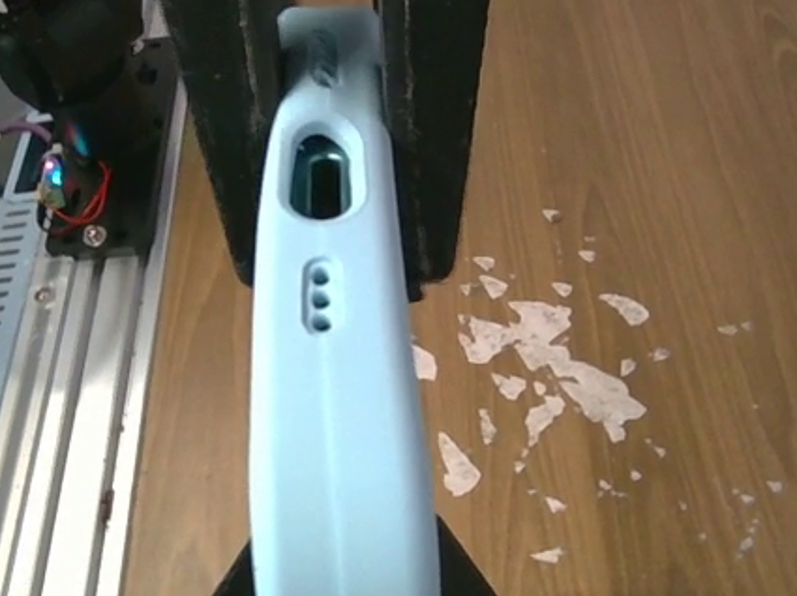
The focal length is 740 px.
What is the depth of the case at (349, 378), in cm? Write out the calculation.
Real span ≈ 1.2 cm
Endpoints: (250, 381), (415, 377)
Span in pixels = √((415 - 250)² + (381 - 377)²) = 165 px
Depth = focal length × real span / span in pixels = 740 × 1.2 / 165 = 5.4 cm
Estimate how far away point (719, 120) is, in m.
0.458
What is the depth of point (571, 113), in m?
0.479
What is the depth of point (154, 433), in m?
0.406
